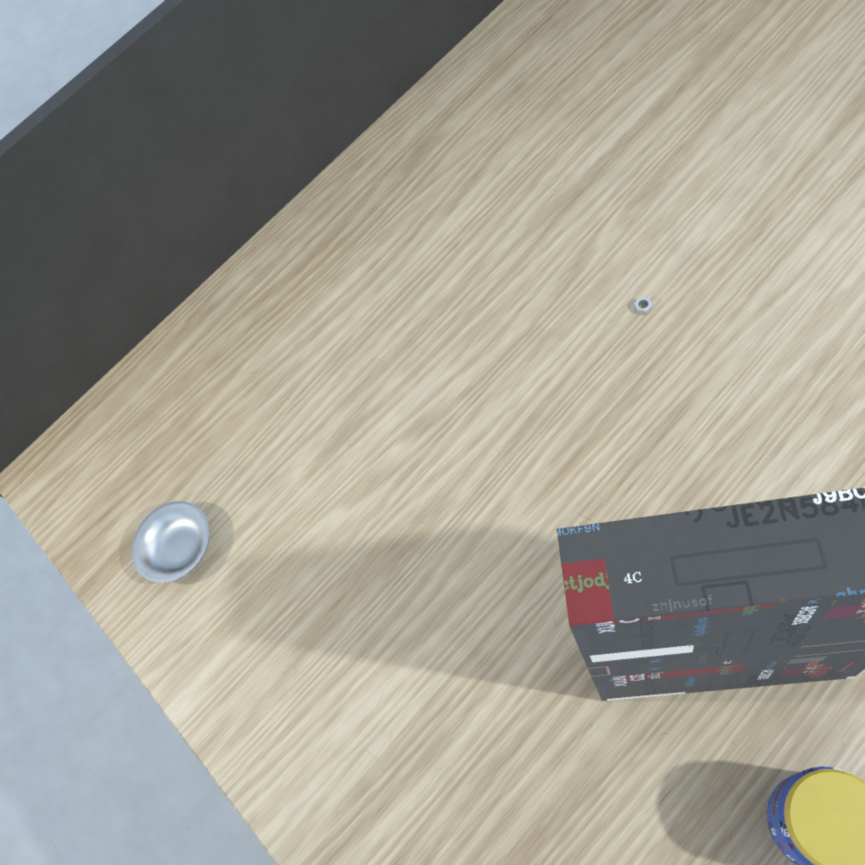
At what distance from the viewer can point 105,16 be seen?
100.48 inches

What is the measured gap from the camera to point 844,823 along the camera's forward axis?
0.510 m

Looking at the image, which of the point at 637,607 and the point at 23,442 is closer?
the point at 637,607

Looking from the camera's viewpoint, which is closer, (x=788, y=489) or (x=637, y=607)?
(x=637, y=607)

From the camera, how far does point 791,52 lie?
3.015ft

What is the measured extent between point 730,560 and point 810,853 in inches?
9.22

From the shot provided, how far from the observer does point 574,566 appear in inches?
17.22

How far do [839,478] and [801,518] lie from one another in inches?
12.66

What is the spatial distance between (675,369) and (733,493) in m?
0.137

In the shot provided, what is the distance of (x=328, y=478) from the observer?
824mm

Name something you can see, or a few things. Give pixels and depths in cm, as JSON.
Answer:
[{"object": "bowl", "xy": [170, 541], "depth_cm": 83.3}, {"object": "nut", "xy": [643, 310], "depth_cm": 80.9}]

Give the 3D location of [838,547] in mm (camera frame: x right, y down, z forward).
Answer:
(207, 58, 408)

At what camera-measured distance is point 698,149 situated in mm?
891

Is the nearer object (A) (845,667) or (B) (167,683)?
(A) (845,667)

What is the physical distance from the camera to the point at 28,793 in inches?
57.95

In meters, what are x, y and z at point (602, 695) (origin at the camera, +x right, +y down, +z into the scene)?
(0.136, 0.211, 0.640)

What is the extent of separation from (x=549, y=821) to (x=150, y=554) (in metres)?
0.467

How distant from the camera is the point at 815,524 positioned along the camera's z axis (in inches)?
16.37
